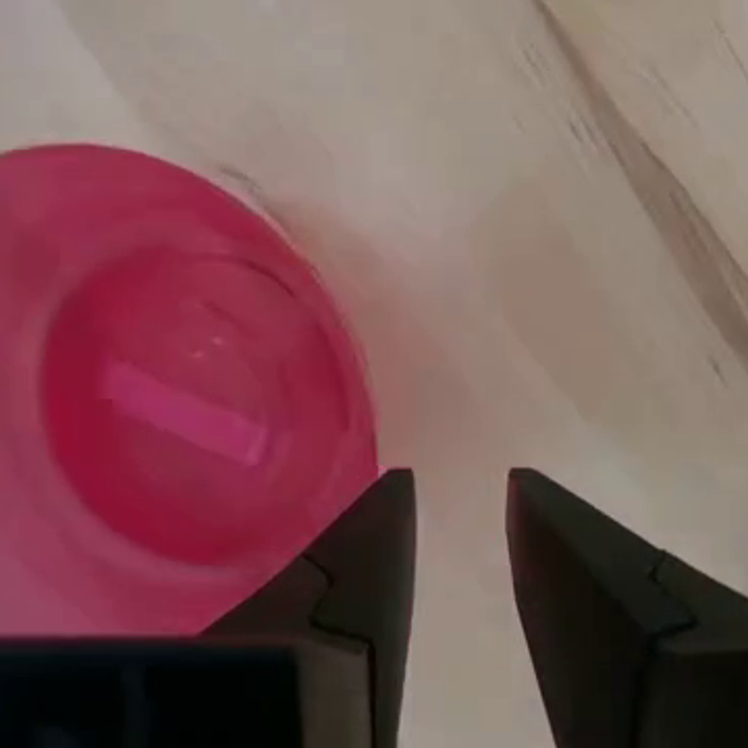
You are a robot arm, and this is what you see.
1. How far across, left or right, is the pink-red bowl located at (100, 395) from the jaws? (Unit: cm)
9.2 to the left
